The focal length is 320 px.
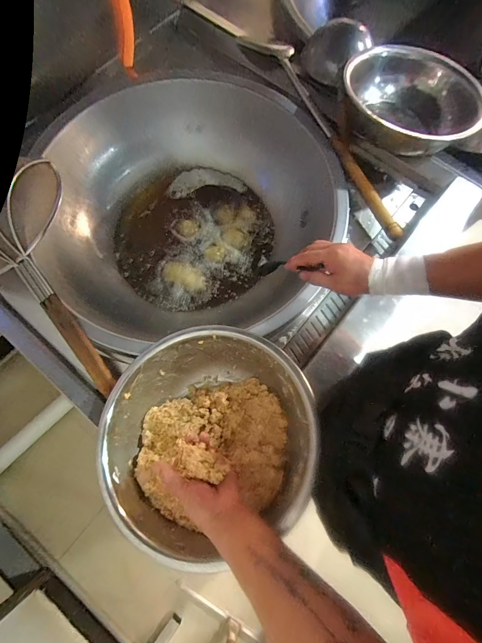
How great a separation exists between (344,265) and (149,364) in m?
0.391

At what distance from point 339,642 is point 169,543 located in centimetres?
27.6

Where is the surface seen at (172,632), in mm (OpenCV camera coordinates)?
(-244, 1105, 1123)

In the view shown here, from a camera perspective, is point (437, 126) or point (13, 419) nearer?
point (437, 126)

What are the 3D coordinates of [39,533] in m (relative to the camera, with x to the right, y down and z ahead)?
(-0.755, 0.795, 1.182)

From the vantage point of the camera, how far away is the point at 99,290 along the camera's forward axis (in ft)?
2.601

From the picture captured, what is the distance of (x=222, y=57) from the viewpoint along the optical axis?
3.237 feet

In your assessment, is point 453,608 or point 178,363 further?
point 178,363

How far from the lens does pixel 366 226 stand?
788mm

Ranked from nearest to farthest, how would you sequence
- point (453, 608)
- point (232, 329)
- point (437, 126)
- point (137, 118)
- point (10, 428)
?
point (453, 608) < point (232, 329) < point (437, 126) < point (137, 118) < point (10, 428)

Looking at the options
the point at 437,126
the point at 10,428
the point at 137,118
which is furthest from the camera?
the point at 10,428

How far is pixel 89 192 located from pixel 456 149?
978 mm

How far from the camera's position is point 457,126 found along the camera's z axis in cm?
78.0

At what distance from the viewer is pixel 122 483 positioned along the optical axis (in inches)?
21.06

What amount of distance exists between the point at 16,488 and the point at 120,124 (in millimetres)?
1342

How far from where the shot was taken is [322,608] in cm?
31.8

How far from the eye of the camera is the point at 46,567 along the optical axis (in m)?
1.149

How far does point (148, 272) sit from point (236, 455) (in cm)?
55.4

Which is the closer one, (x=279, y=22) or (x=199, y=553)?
(x=199, y=553)

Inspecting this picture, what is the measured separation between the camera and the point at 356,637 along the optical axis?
0.295 m

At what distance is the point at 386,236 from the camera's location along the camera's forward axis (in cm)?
77.4

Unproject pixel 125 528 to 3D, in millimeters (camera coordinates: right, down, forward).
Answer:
(-177, 316, 482)

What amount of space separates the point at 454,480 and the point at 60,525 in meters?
1.464
